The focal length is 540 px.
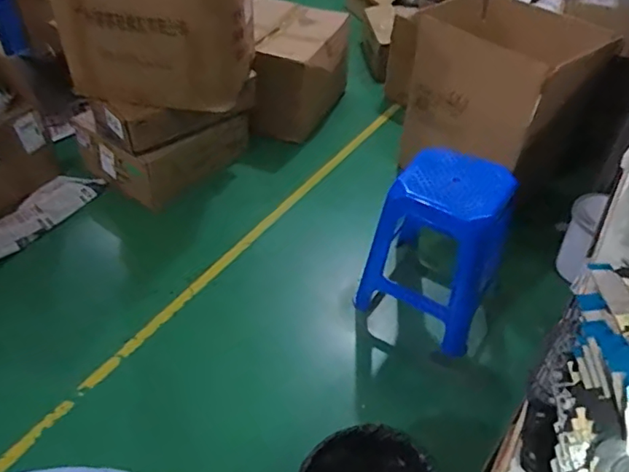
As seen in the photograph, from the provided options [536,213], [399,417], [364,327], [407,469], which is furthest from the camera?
[536,213]

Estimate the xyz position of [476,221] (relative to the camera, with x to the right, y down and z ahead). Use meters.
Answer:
(0.389, -0.034, 1.288)

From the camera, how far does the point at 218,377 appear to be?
1.464 meters

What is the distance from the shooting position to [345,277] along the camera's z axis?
1.664 meters

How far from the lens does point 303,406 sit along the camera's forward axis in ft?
4.610

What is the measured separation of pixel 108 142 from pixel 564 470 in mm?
1781

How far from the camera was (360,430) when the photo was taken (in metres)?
1.037

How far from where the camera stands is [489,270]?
1.443 metres

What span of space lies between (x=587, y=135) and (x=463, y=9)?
641 mm

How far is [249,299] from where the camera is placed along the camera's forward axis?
5.353 feet

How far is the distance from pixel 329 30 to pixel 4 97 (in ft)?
4.026

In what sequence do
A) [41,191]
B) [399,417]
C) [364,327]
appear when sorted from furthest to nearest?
[41,191] → [364,327] → [399,417]

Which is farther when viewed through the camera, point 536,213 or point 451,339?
point 536,213

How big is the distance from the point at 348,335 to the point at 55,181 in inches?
47.23

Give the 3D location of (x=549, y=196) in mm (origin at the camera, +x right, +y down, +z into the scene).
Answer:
(925, -156, 2104)

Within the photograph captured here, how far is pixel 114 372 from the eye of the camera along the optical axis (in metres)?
1.452

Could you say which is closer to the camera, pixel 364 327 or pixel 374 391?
pixel 374 391

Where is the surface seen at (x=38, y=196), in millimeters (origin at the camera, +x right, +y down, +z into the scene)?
(-987, -142, 1915)

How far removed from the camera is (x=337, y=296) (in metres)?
1.622

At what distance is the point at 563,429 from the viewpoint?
42.0 centimetres

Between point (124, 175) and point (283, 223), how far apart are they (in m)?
0.616

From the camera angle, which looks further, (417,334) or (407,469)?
(417,334)

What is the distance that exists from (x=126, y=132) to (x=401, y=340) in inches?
41.51
